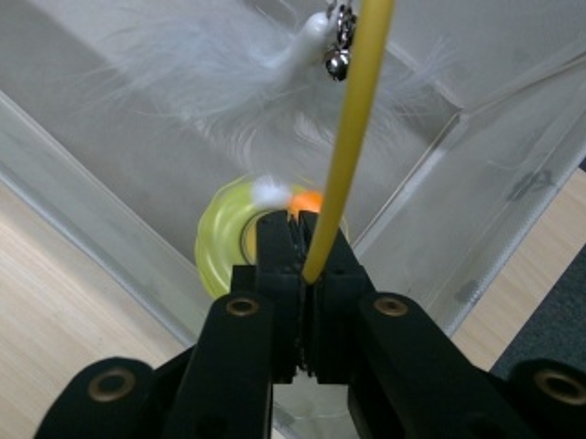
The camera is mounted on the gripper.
The estimated depth of the point at (504,94) from the camera is thirty-two centimetres.
Between the point at (83,310) and the point at (75,112), the distance is eighteen centimetres.
The point at (75,112) sits thirty-four centimetres from the camera.
